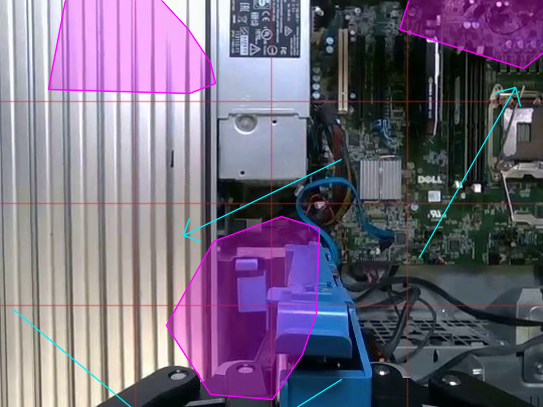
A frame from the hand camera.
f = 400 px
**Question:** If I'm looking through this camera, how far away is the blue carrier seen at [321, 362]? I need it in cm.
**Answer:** 11.2

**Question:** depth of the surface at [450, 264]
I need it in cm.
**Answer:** 43.9

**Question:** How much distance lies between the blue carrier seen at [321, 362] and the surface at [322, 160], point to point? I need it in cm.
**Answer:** 31.7

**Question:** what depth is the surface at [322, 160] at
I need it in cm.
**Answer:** 41.4

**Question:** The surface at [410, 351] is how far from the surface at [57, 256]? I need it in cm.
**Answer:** 38.6

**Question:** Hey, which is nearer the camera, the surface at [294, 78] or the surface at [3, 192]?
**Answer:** surface at [294, 78]

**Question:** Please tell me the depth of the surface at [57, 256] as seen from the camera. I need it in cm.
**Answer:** 44.7

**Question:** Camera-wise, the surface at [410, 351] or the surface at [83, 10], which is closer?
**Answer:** surface at [410, 351]

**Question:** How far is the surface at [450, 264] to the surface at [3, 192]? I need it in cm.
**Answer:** 51.2

